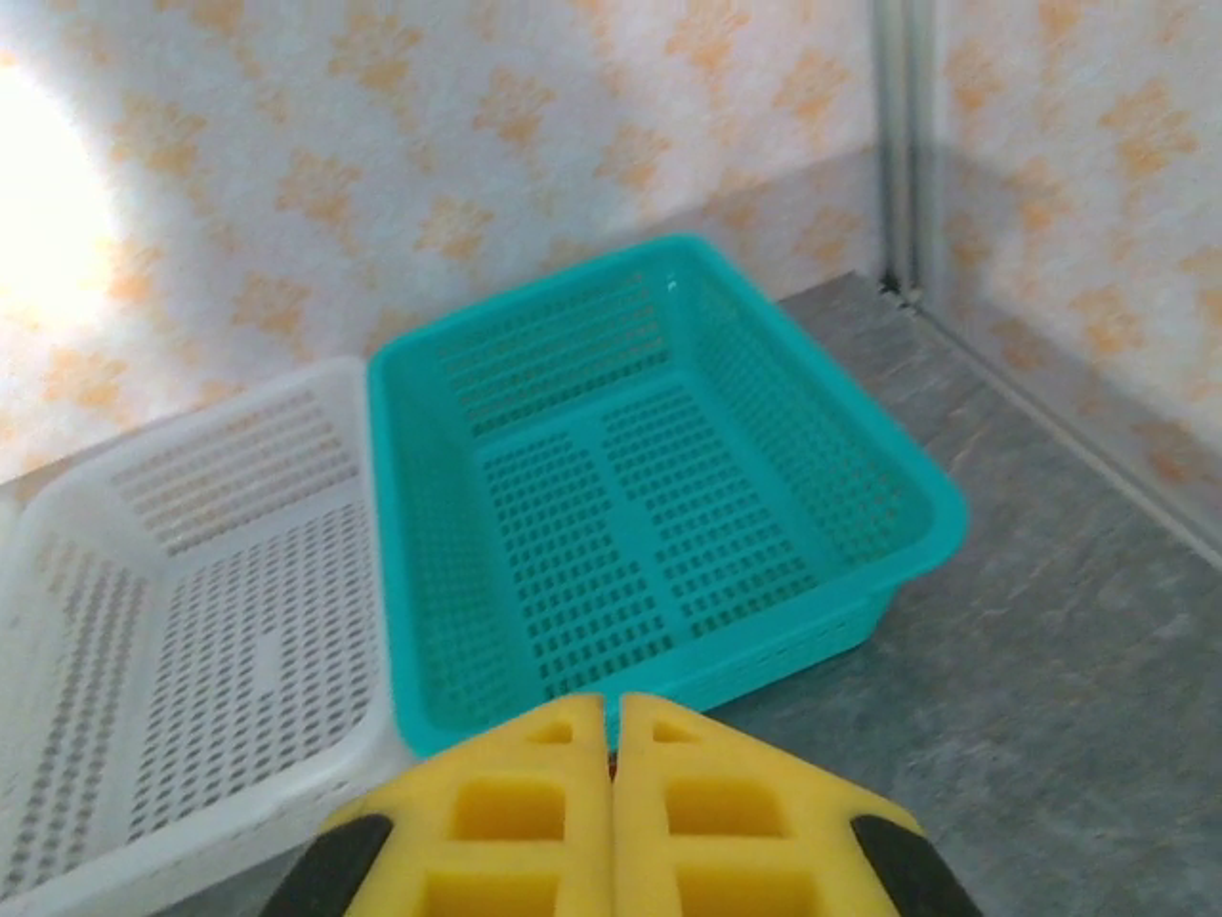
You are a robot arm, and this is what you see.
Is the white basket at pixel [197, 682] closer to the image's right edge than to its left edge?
No
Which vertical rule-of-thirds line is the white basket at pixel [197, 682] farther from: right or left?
Right
